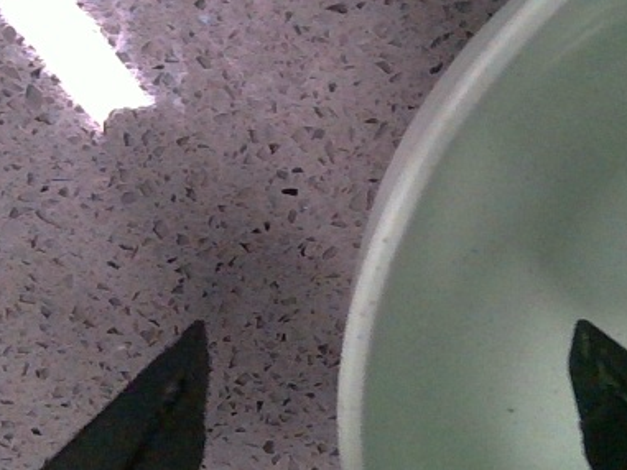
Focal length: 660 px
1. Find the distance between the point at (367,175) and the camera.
Roughly 12.0 centimetres.
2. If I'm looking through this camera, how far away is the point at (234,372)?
Roughly 13.3 centimetres.
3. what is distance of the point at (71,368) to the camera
Roughly 12.9 centimetres.
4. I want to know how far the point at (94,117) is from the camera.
Roughly 11.3 centimetres.
